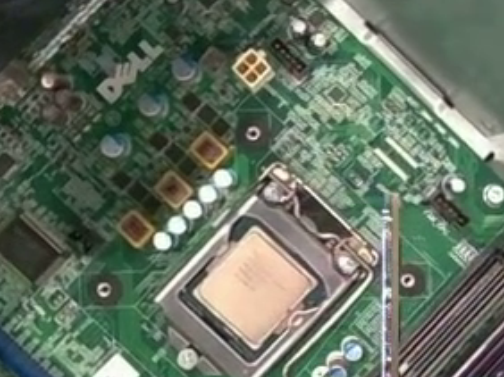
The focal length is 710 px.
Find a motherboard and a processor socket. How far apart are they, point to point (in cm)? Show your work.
Motherboard: at (106, 311), depth: about 24.7 cm
Processor socket: at (285, 267), depth: about 24.4 cm
Gap across the image: about 6.5 cm
Depth gap = 24.7 - 24.4 = 0.3 cm
Straight-line distance = sqrt(gap across the image^2 + depth gap^2) = sqrt(6.5^2 + 0.3^2) = 6.5 cm
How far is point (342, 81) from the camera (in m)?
0.25
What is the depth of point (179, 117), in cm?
24.7
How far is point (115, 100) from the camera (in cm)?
24.6
